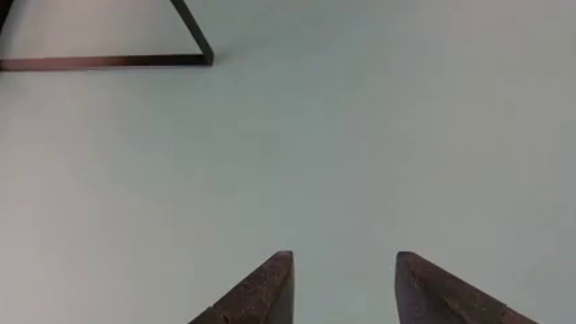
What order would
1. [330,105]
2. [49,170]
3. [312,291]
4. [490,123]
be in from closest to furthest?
[312,291], [490,123], [330,105], [49,170]

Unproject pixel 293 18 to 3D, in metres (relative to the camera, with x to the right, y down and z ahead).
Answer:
(0.005, -0.107, 0.333)

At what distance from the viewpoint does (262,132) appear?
29.4cm

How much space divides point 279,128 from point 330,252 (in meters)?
0.091

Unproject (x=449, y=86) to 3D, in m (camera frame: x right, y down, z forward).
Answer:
(0.104, -0.048, 0.280)

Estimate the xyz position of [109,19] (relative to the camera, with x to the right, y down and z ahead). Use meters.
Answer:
(-0.147, -0.117, 0.374)

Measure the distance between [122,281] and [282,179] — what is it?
11.7 cm

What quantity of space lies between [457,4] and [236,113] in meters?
0.172

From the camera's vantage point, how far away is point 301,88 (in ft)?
0.993

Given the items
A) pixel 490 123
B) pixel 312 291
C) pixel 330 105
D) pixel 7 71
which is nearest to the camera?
pixel 312 291

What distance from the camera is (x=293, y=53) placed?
0.318 meters

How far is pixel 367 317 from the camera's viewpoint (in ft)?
0.743

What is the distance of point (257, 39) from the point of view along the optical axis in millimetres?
331

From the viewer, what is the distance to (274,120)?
0.971ft

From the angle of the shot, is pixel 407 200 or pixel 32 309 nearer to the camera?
pixel 407 200

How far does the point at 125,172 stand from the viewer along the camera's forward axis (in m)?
0.303

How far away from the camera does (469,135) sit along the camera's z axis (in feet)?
0.858

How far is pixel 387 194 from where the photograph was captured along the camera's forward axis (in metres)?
0.256

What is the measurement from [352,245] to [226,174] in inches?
3.73

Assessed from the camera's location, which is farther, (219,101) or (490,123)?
(219,101)

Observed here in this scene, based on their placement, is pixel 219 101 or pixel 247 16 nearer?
pixel 219 101

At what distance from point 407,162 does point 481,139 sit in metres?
0.046

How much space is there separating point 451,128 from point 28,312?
0.289m
